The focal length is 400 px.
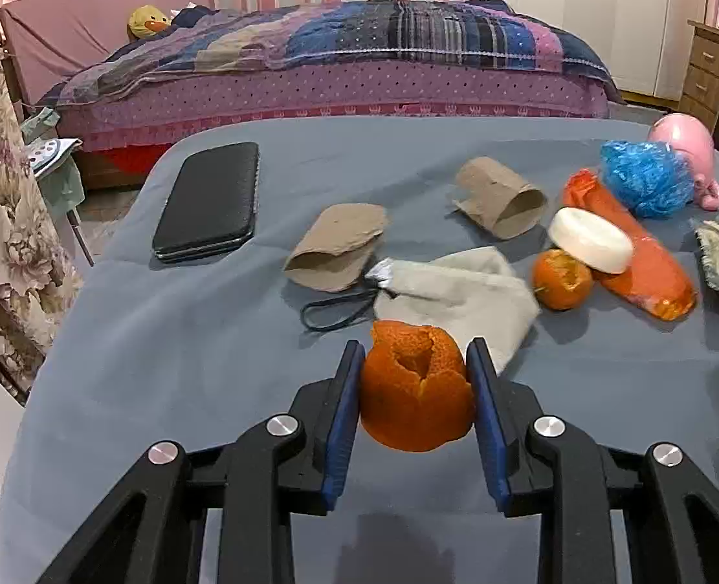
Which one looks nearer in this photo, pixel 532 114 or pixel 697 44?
pixel 532 114

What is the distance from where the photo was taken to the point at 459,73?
0.996 metres

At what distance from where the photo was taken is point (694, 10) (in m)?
1.459

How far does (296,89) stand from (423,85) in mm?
379

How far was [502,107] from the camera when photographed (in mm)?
1043

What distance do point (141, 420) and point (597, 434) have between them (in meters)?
0.220

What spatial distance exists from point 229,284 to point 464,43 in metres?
1.077

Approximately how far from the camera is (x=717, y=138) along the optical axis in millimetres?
1342

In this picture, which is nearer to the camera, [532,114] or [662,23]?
[532,114]

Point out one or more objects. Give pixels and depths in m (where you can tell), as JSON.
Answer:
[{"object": "grey table cloth", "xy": [188, 359], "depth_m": 0.203}, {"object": "orange peel", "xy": [415, 392], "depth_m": 0.100}, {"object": "cord", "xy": [310, 324]}]

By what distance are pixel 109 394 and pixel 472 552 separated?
195 millimetres

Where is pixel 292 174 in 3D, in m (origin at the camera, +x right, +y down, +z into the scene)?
(-0.060, -0.101, 0.338)

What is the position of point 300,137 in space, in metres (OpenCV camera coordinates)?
(-0.064, -0.158, 0.391)

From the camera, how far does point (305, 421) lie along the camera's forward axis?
0.086 meters

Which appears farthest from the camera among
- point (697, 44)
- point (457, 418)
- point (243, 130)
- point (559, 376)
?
point (697, 44)

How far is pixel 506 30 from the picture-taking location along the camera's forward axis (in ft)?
3.135

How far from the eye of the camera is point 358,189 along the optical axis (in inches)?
12.05

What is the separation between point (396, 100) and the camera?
3.530ft
